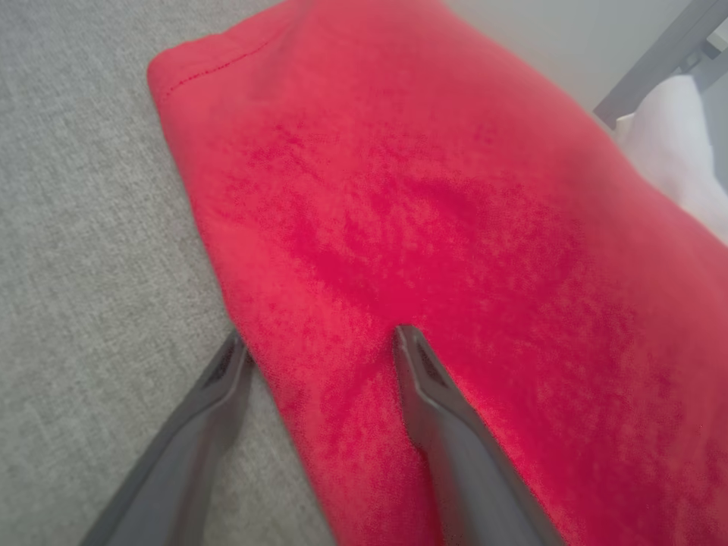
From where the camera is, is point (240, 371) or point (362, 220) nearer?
point (240, 371)

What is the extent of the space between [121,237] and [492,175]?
0.344 ft

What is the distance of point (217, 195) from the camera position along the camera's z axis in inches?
3.95

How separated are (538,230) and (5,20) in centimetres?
18.7

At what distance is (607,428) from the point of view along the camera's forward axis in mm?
98

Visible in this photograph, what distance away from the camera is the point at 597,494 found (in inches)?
3.76

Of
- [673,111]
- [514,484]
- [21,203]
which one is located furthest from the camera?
[673,111]

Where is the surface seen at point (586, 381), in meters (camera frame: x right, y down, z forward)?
(0.056, 0.028, 0.102)

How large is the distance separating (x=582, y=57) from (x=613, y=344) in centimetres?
49.4

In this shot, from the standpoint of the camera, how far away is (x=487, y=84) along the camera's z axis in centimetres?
11.5

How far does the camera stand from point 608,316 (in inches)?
4.07

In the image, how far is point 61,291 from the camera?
81 millimetres

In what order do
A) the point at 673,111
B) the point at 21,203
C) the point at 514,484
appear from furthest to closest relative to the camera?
the point at 673,111, the point at 21,203, the point at 514,484

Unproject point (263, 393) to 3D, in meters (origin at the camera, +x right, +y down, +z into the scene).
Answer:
(-0.025, 0.030, 0.090)

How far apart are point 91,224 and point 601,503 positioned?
14.6cm

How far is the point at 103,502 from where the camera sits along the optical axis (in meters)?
0.068

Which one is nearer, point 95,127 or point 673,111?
point 95,127

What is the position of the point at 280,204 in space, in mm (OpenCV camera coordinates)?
(-24, -19, 104)

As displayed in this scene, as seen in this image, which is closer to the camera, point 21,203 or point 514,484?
point 514,484

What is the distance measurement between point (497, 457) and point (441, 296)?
48mm

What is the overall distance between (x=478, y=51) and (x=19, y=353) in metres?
0.148

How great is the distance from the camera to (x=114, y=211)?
0.309 feet

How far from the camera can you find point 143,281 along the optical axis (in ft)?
0.293
